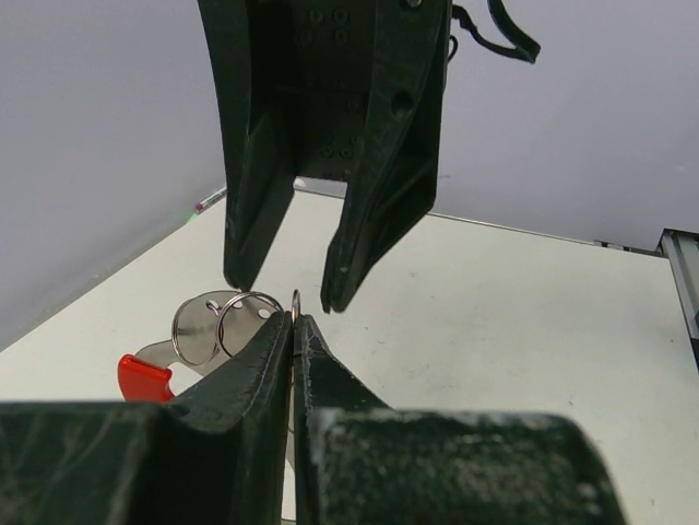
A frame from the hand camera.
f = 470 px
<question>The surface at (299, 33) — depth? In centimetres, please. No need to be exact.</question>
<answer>Close to 19 cm.</answer>
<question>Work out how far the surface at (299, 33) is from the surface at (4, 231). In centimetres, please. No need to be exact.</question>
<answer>approx 53 cm</answer>
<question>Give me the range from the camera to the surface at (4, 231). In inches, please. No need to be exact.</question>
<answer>About 21 in from the camera.</answer>
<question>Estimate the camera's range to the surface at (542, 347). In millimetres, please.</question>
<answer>541 mm or so.</answer>
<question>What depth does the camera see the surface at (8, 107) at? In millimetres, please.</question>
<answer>Approximately 500 mm.</answer>
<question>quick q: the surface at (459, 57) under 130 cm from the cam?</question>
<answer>yes</answer>
